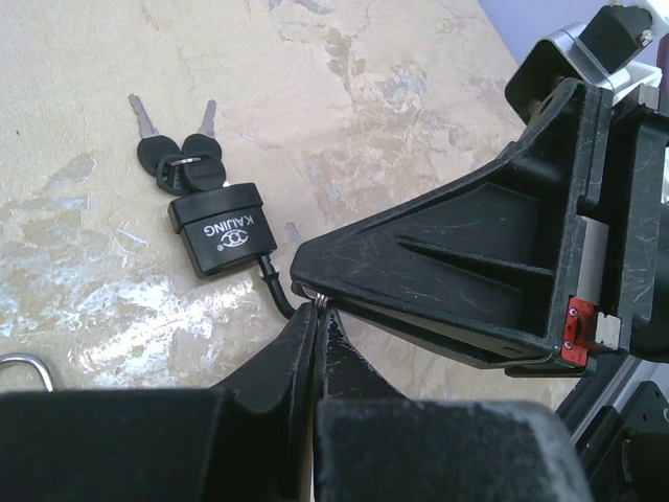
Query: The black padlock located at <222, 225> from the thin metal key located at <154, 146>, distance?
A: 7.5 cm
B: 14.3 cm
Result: A: 7.5 cm
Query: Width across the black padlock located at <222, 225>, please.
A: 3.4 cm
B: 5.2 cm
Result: B: 5.2 cm
